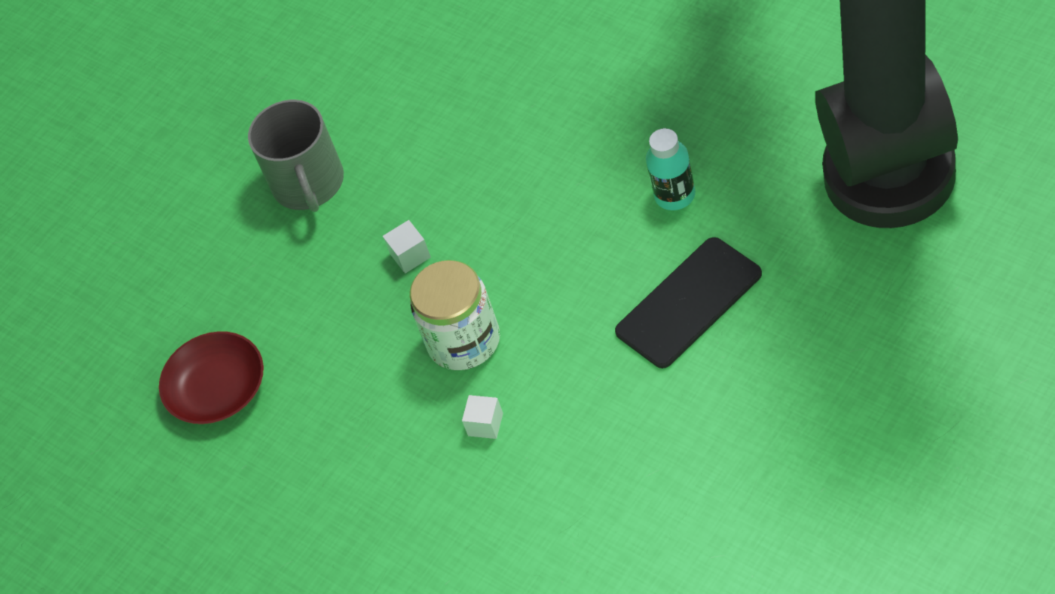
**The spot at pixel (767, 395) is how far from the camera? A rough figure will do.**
2.2 meters

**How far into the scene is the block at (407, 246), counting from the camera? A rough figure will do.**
2.3 meters

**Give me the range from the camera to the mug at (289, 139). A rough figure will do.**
2.5 meters

